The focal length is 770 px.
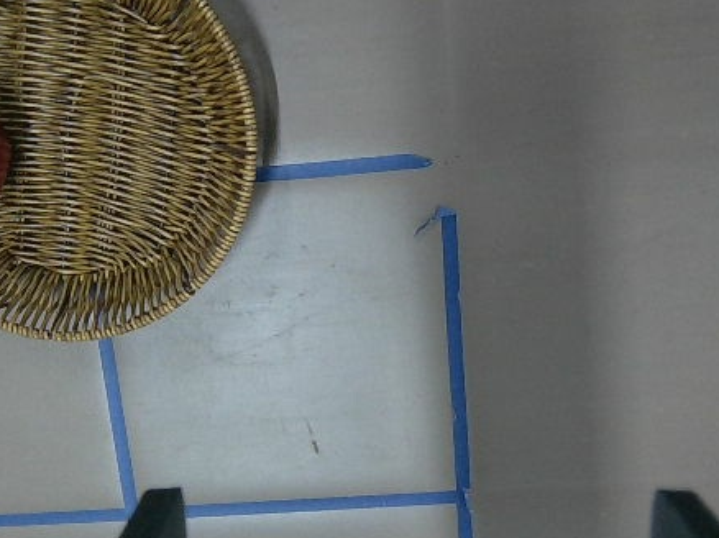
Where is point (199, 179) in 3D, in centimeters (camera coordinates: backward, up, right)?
(-47.9, 5.6, -10.0)

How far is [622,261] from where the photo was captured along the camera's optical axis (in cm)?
49.7

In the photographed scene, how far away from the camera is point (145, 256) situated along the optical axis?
0.494 meters

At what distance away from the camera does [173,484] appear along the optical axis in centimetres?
54.2

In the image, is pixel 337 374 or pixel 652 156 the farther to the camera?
pixel 337 374

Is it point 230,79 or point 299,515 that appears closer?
point 230,79

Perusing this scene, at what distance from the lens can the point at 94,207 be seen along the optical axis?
489 millimetres

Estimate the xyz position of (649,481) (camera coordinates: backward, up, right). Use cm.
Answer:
(-53.4, -14.7, 20.0)

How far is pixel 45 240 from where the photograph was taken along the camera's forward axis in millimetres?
494

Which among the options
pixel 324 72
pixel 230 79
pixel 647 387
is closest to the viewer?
pixel 230 79

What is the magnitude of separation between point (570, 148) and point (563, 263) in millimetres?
74

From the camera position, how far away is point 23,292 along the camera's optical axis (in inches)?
19.32

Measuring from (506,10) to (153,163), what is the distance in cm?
23.6

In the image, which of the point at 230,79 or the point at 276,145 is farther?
the point at 276,145

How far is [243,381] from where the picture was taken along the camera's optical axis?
1.718ft

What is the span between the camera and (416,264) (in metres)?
0.501

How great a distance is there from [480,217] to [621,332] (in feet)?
0.401

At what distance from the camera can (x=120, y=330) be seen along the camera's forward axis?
482 millimetres

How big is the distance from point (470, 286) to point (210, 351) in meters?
0.180

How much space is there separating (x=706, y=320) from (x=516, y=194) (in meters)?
0.153

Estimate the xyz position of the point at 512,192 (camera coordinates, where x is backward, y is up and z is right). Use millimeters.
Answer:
(-487, 48, 97)

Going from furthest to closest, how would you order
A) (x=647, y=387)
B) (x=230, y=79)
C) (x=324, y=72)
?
(x=647, y=387) > (x=324, y=72) > (x=230, y=79)

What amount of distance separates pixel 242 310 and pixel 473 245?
0.521ft
